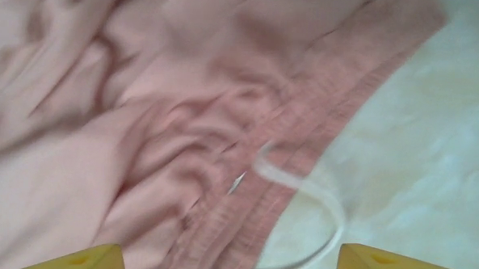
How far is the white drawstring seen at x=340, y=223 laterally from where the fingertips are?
Right 8.0 cm

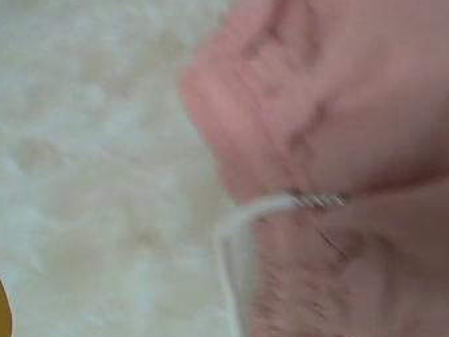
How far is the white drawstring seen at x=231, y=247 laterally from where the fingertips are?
Left 1.6 cm

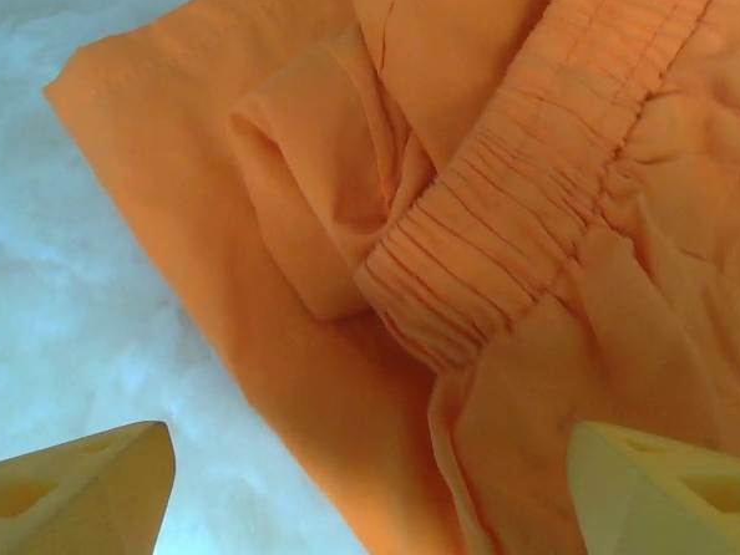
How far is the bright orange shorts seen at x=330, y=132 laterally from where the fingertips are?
Left 1.2 cm

